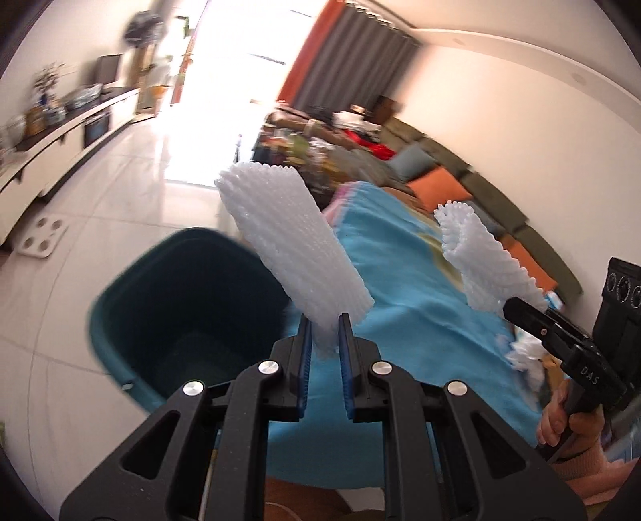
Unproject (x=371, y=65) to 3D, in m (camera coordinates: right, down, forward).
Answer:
(0.772, -3.143, 3.078)

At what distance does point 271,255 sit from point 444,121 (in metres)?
3.390

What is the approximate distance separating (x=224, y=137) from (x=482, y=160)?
281.8 centimetres

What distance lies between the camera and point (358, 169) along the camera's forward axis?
45.80 inches

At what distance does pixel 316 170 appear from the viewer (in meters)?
1.092

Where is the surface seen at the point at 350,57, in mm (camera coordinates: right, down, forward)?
(420, -3149, 2899)

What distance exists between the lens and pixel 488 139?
6.532 feet

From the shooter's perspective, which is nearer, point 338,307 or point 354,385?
point 354,385

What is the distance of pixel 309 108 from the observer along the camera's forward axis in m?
3.100

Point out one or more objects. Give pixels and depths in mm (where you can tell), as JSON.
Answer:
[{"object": "white foam net sleeve", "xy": [293, 244]}, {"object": "dark teal bin", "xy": [188, 305]}, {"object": "pale tiled floor", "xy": [100, 224]}, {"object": "blue bed cover", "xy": [421, 288], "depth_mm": 305}]

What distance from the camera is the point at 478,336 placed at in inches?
11.53

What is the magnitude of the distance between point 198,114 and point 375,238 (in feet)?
11.290

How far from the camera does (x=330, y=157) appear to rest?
1177mm

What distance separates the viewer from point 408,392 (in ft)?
0.201

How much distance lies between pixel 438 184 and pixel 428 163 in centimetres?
35.7

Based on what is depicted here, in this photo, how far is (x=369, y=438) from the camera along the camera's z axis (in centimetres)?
14.4

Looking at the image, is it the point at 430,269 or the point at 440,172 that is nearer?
the point at 430,269
